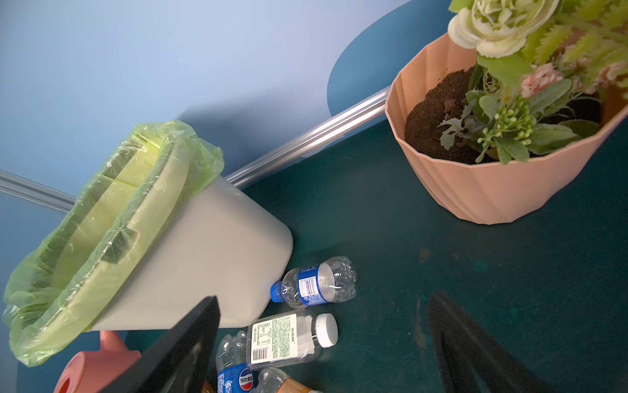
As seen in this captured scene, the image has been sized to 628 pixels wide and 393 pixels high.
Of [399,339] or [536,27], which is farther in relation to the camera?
[399,339]

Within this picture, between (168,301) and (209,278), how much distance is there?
51mm

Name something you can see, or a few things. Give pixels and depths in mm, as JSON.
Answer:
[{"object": "peach flowerpot", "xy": [492, 190], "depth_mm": 212}]

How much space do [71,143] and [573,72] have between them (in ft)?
2.701

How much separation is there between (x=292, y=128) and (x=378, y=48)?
0.232 metres

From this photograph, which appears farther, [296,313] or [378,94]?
[378,94]

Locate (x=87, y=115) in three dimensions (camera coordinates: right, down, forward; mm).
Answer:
(-467, -124, 446)

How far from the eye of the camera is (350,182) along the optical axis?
47.8 centimetres

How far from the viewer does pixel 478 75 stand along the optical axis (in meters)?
0.251

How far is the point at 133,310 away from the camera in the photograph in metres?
0.252

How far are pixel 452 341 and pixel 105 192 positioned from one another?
507mm

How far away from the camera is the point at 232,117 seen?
48.0 cm

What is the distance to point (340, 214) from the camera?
451 millimetres

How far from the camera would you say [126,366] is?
0.503m

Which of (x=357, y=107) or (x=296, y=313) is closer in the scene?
(x=296, y=313)

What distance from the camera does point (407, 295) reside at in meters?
0.323

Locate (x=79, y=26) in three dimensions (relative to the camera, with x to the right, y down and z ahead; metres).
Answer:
(-0.363, -0.220, 0.334)

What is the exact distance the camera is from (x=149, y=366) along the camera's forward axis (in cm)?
6.2
